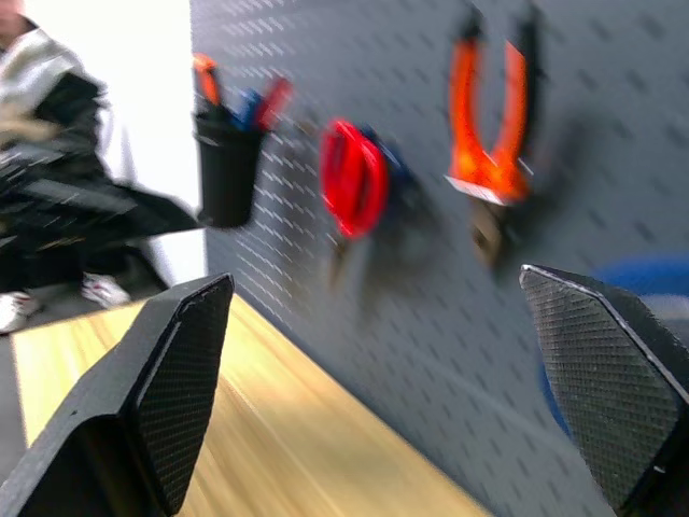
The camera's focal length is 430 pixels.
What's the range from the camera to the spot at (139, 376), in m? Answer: 0.062
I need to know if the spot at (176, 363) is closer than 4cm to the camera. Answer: No.
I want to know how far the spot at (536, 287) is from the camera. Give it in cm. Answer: 10.0
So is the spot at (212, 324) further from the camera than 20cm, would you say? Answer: No.
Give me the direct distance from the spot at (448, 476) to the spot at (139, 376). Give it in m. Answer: 0.429
